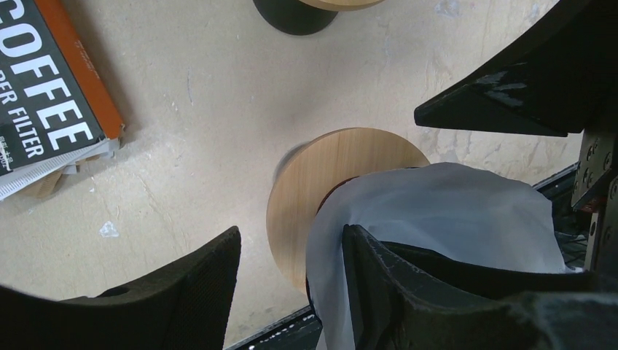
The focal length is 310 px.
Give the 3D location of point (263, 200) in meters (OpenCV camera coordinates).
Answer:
(-0.053, 0.024, 0.331)

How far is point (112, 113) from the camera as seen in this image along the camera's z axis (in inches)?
10.17

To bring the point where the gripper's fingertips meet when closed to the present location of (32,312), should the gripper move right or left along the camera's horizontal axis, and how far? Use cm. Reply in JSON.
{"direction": "left", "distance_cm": 2.7}

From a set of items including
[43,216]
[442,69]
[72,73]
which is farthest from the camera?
[442,69]

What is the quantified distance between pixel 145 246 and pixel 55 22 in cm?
20.2

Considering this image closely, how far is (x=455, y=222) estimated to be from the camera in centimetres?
14.9

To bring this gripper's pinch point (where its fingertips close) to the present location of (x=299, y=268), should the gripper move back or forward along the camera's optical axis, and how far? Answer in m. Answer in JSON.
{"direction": "forward", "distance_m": 0.052}

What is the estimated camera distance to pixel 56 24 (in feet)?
0.741

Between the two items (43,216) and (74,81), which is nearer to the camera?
(74,81)

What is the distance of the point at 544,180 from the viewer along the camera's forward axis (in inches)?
16.15

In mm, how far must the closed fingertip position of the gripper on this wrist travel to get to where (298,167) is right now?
49

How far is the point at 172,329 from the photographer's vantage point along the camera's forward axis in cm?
7.1

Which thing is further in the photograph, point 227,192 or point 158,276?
point 227,192

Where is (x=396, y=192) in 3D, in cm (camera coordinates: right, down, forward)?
(3.8, 0.7, 14.4)

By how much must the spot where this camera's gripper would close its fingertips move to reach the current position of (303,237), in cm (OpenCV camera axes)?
(0.1, 1.3, 4.7)

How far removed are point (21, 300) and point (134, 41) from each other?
11.86 inches

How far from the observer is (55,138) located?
0.754ft

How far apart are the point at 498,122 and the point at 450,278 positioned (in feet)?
0.310

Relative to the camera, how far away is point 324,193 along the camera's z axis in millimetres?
193

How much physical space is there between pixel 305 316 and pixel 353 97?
256 millimetres

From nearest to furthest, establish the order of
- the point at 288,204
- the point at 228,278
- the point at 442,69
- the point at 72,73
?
1. the point at 228,278
2. the point at 288,204
3. the point at 72,73
4. the point at 442,69

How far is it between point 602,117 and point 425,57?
23.4 cm

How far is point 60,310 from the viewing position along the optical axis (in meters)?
0.040

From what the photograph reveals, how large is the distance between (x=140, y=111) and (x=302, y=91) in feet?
0.507

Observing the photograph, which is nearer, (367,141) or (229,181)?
(367,141)

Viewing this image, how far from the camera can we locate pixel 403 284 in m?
0.079

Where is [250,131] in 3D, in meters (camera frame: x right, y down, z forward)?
(-0.064, -0.046, 0.313)
